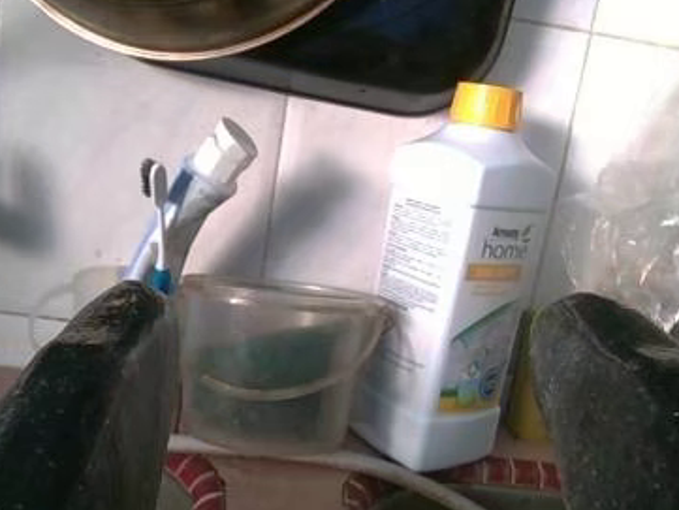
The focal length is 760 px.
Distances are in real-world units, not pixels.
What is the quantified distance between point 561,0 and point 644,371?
478 mm

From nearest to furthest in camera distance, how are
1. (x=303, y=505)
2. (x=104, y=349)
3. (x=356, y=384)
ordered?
(x=104, y=349)
(x=303, y=505)
(x=356, y=384)

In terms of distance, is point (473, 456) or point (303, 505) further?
point (473, 456)

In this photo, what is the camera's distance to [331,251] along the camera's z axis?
519 mm

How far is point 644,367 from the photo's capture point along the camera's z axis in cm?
7.9

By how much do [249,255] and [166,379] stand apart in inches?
16.57

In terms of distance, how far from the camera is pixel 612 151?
534 millimetres

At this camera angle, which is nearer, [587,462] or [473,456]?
[587,462]

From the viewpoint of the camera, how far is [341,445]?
17.42 inches

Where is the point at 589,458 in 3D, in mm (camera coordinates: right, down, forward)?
(28, 23, 87)

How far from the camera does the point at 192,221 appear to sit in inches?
16.87

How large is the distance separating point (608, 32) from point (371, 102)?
166mm

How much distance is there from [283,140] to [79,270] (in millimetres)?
161

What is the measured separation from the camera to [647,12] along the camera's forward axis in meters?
0.52

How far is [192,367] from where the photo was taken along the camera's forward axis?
414 millimetres

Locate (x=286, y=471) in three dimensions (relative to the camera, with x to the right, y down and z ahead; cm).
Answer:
(-3.0, 12.3, 42.6)

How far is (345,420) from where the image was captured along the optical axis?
436 mm

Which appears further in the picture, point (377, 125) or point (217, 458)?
point (377, 125)

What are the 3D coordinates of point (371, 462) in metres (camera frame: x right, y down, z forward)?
(0.018, 0.120, 0.440)

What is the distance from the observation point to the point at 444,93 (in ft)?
1.57

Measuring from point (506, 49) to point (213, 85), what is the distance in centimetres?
19.4

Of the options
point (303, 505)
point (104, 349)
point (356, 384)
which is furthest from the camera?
point (356, 384)

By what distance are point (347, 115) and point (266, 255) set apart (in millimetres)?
107
